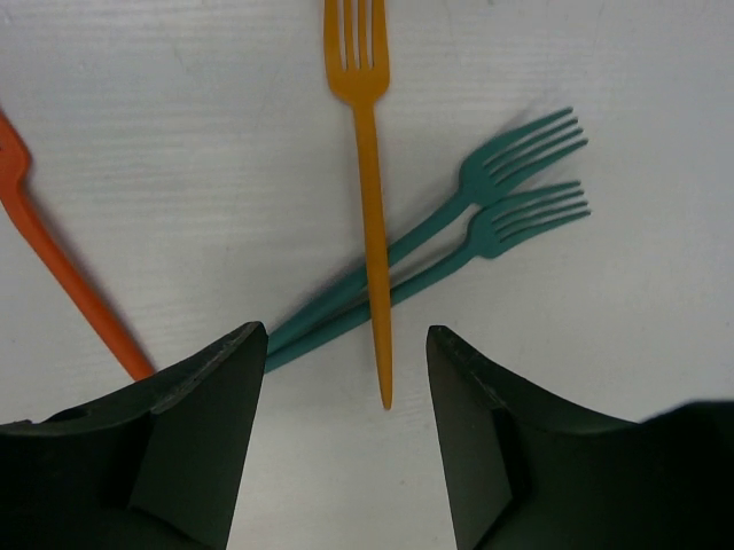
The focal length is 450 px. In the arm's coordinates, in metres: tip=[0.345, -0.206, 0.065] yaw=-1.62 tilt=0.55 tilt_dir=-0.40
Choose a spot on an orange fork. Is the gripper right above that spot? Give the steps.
Orange fork: at (369, 206)
Going straight down, the gripper lands at: (328, 286)
Error right in the image ≈ 0.016 m
Error up in the image ≈ 0.034 m
Image right, in the arm's axes = (cos(yaw), sin(yaw)) = (cos(-1.62), sin(-1.62)) = (-0.049, -0.999)
Image up, in the arm's axes = (-sin(yaw), cos(yaw)) = (0.999, -0.049)
Move = error right × image right + error up × image up = 0.016 × (-0.049, -0.999) + 0.034 × (0.999, -0.049) = (0.033, -0.018) m
Goal = tip + move = (0.345, -0.206) + (0.033, -0.018) = (0.378, -0.224) m
Distance to move = √(0.033² + (-0.018)²) = 0.038 m
Lined up (within 0.02 m)? 0.038 ≥ 0.02, so no
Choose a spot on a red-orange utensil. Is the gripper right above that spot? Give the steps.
Red-orange utensil: at (69, 275)
Going straight down, the gripper lands at: (328, 286)
Error right in the image ≈ -0.098 m
Error up in the image ≈ 0.011 m
Image right, in the arm's axes = (cos(yaw), sin(yaw)) = (cos(-1.62), sin(-1.62)) = (-0.049, -0.999)
Image up, in the arm's axes = (-sin(yaw), cos(yaw)) = (0.999, -0.049)
Move = error right × image right + error up × image up = -0.098 × (-0.049, -0.999) + 0.011 × (0.999, -0.049) = (0.016, 0.097) m
Goal = tip + move = (0.345, -0.206) + (0.016, 0.097) = (0.361, -0.109) m
Distance to move = √(0.016² + 0.097²) = 0.098 m
Lined up (within 0.02 m)? 0.098 ≥ 0.02, so no
